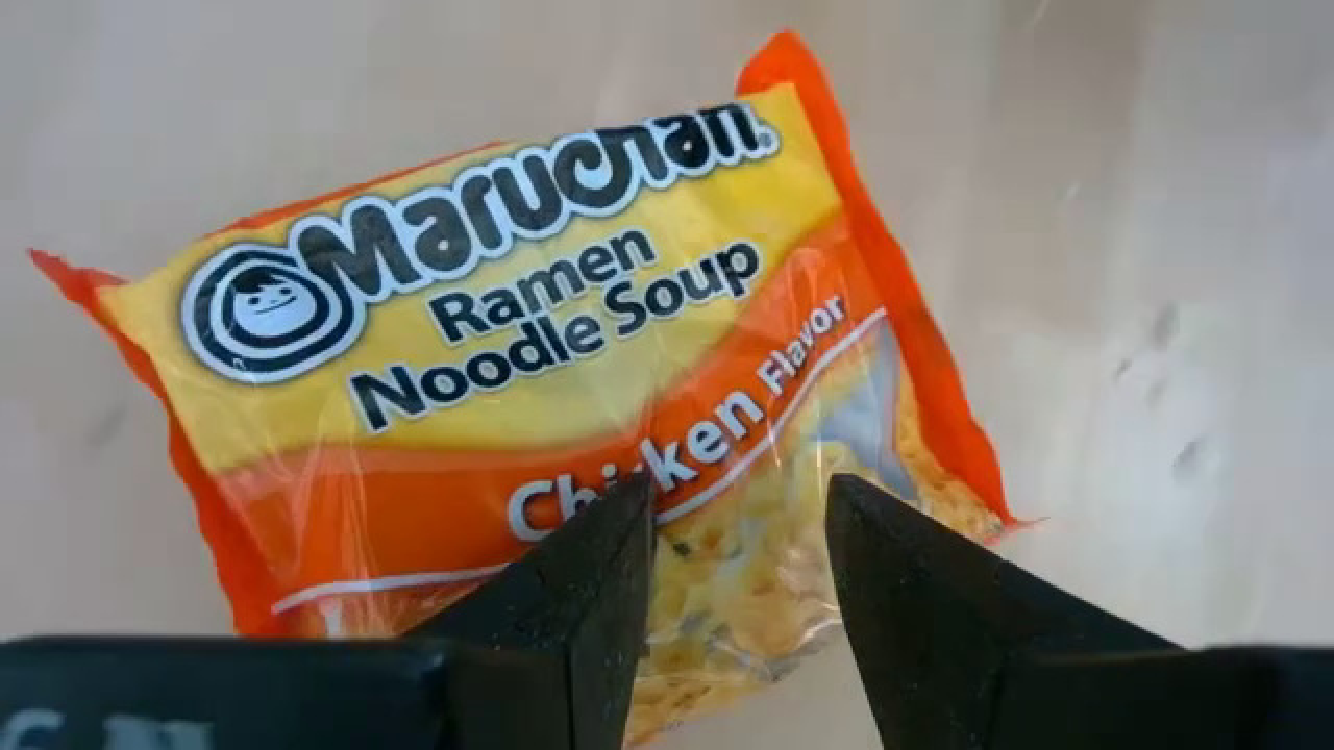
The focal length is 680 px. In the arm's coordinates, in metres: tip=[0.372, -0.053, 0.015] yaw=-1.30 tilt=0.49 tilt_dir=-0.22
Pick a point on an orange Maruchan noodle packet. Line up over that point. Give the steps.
Orange Maruchan noodle packet: pixel (563, 332)
Spot straight below the gripper: (734, 499)
Gap right in the picture ≈ -0.028 m
Gap up in the picture ≈ 0.025 m
Picture right, in the arm's axes = (cos(yaw), sin(yaw)) = (cos(-1.30), sin(-1.30)) = (0.267, -0.964)
Picture up, in the arm's axes = (-sin(yaw), cos(yaw)) = (0.964, 0.267)
Move = gap right · picture right + gap up · picture up = -0.028 · (0.267, -0.964) + 0.025 · (0.964, 0.267) = (0.017, 0.034) m
Goal = tip + move = (0.372, -0.053) + (0.017, 0.034) = (0.389, -0.019) m
Length of the move = √(0.017² + 0.034²) = 0.038 m
Lined up before moving (within 0.02 m)? 0.038 ≥ 0.02, so no
